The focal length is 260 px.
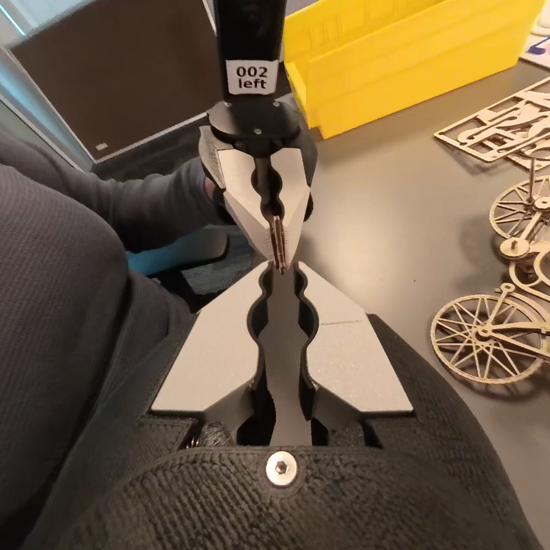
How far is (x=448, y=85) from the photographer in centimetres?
36.0

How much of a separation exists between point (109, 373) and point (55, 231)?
5.32 inches

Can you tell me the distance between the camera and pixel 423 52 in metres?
0.322

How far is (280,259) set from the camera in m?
0.164

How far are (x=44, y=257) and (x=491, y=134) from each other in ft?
1.503

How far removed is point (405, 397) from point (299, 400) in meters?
0.164

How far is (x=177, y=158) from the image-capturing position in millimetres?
2122

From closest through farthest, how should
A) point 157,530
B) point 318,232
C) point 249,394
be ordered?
point 157,530, point 249,394, point 318,232

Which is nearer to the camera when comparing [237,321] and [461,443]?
[461,443]

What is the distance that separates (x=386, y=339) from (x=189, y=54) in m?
2.767

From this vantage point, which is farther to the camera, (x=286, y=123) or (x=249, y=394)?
(x=286, y=123)

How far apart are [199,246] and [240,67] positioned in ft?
1.106

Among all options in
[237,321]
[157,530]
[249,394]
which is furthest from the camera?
[237,321]

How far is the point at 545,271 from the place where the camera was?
0.202m

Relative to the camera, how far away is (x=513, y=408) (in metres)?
0.163

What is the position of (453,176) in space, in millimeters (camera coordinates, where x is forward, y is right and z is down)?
(285, 197, -107)

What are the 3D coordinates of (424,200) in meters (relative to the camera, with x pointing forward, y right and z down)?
(0.280, 0.163, -0.080)

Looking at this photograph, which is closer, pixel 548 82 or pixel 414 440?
pixel 414 440

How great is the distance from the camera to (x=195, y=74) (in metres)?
2.216

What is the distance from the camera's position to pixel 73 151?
246.2cm

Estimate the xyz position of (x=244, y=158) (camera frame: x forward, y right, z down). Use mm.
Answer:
(200, -22, -86)

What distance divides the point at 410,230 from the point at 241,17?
21.8 cm

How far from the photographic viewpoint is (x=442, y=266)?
0.765 ft
